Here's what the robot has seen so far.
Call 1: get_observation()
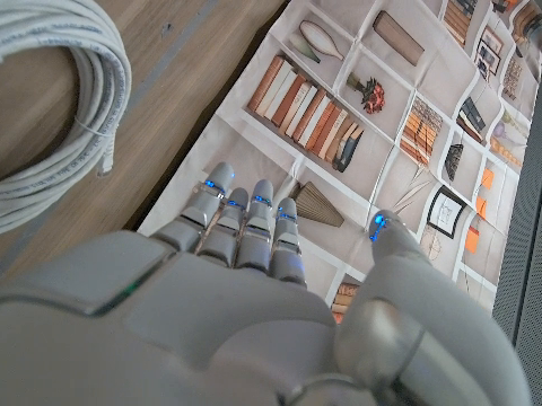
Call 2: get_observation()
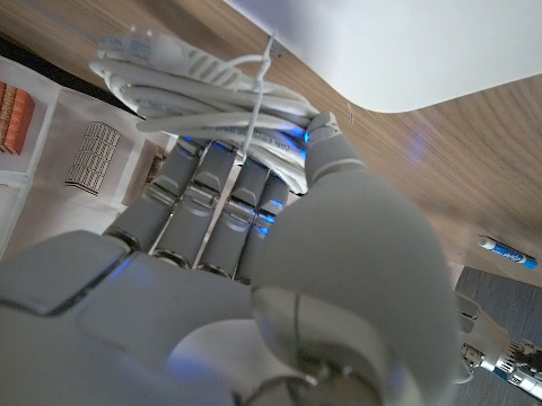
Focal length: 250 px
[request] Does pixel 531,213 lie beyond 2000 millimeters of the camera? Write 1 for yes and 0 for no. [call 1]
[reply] 0
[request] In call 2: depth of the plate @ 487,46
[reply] 133 millimeters.
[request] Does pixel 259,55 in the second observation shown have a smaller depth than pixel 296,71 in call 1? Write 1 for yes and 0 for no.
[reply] 1
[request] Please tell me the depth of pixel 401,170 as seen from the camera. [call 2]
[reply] 354 millimeters.
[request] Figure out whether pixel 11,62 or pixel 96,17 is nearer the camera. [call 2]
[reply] Pixel 96,17.
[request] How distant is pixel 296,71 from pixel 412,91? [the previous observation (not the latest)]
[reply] 347 millimeters.
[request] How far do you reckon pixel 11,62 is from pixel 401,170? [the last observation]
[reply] 658 millimeters.
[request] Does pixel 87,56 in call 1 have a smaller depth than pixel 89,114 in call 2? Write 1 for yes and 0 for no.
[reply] 1
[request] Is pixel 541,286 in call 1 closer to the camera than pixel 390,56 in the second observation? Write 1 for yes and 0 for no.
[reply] 0
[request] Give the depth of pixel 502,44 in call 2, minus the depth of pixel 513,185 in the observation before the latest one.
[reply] -568 millimeters.
